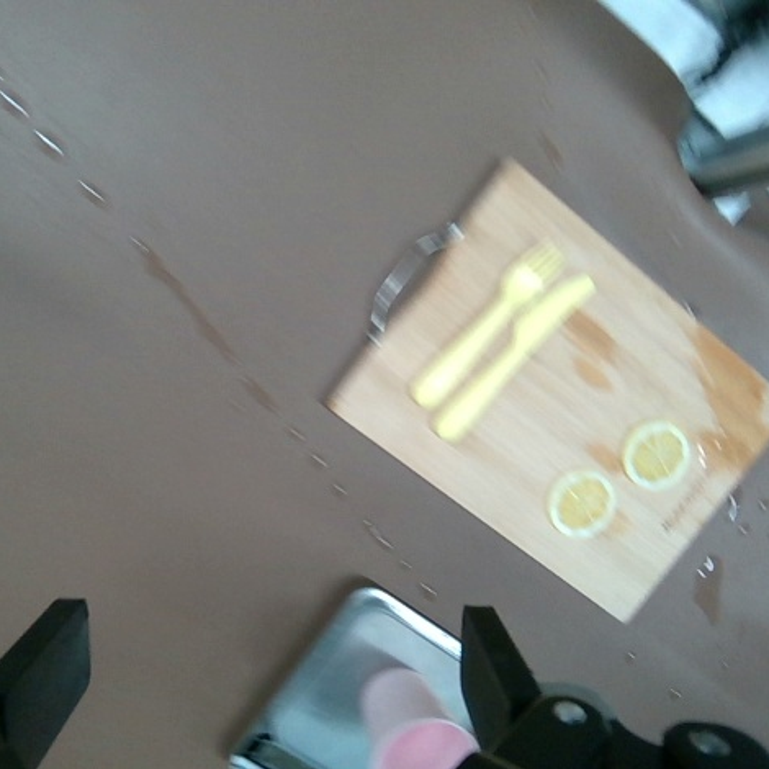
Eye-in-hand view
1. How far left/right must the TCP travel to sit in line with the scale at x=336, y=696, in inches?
Right 1.0 in.
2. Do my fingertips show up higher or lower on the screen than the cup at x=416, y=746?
Higher.
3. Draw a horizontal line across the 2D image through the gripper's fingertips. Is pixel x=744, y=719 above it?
Nope.
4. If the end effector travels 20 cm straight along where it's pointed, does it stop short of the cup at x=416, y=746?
Yep.
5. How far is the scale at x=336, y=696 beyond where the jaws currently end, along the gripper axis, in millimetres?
333 mm.
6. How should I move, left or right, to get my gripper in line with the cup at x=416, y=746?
Right.
